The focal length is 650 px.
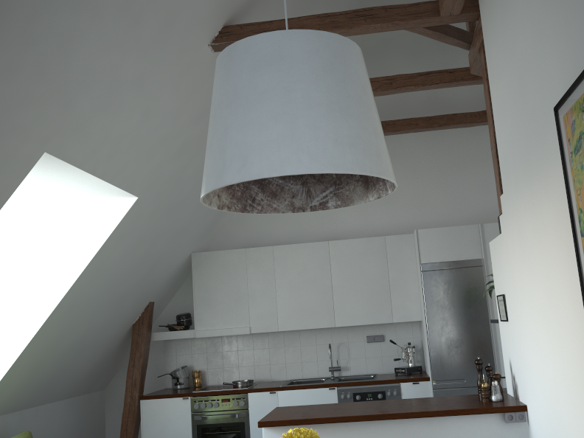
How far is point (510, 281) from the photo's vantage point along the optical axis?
412cm

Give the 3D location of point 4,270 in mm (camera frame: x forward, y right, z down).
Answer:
(5253, -2272, 411)

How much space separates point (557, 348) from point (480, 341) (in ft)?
10.6

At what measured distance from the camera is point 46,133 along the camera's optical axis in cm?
369

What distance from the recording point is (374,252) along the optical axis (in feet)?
22.5

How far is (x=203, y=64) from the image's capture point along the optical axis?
15.6 feet

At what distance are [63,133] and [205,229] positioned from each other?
3.32 m

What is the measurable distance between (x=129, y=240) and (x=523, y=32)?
3.61 m

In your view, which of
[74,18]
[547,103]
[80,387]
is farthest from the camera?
[80,387]

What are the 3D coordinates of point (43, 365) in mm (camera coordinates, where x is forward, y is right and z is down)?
(5644, -2109, 1244)

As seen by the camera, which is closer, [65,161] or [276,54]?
[276,54]

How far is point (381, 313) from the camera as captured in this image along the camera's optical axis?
22.2ft

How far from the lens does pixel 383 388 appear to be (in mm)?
6355

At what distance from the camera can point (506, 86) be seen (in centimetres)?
371

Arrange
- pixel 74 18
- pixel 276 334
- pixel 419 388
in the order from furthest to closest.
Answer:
pixel 276 334 > pixel 419 388 > pixel 74 18

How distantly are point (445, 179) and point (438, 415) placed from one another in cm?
377

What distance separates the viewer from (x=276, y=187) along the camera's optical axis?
265 centimetres

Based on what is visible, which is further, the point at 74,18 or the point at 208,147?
the point at 74,18

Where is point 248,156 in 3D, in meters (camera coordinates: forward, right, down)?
(2.05, -0.13, -0.19)

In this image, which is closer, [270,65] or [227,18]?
[270,65]

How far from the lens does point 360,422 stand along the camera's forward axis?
4.15m

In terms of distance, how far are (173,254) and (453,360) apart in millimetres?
2969

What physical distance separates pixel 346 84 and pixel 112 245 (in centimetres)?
363
